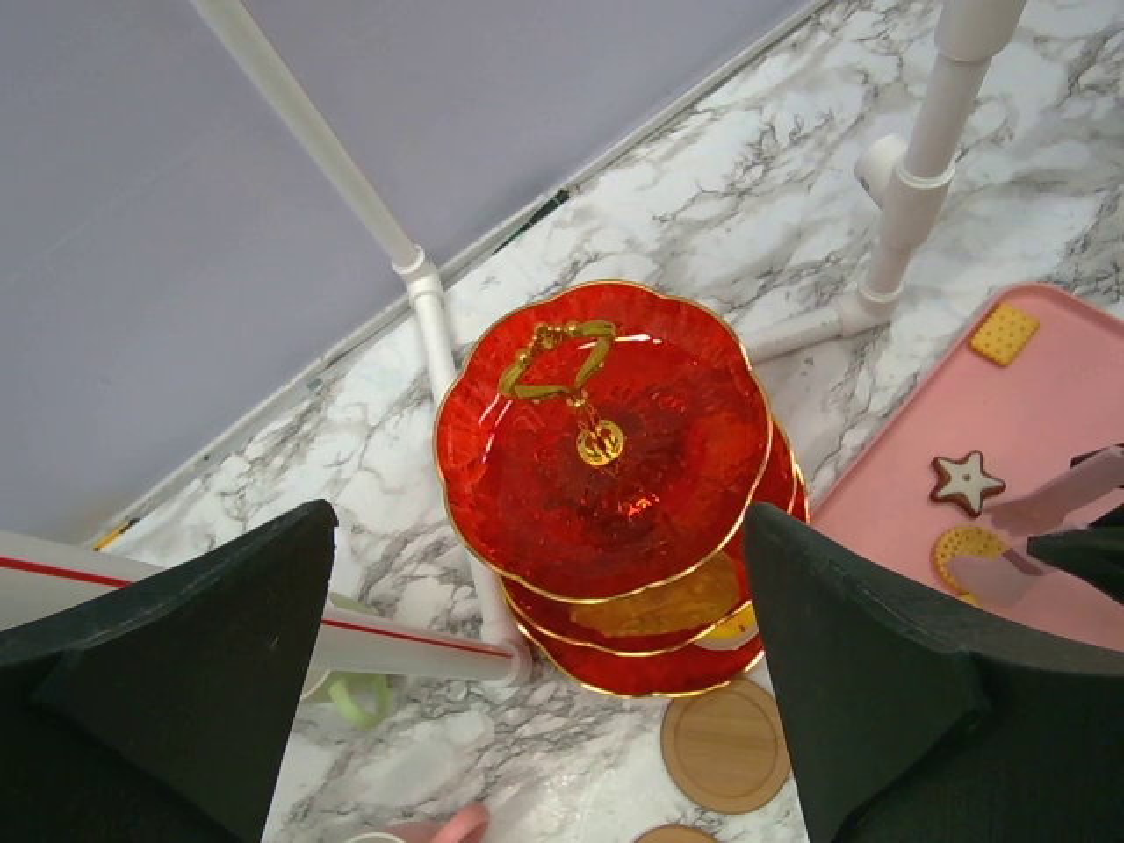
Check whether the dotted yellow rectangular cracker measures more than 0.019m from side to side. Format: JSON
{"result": true}

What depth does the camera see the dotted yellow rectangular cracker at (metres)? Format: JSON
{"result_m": 0.529}

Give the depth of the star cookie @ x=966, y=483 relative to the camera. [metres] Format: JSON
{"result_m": 0.497}

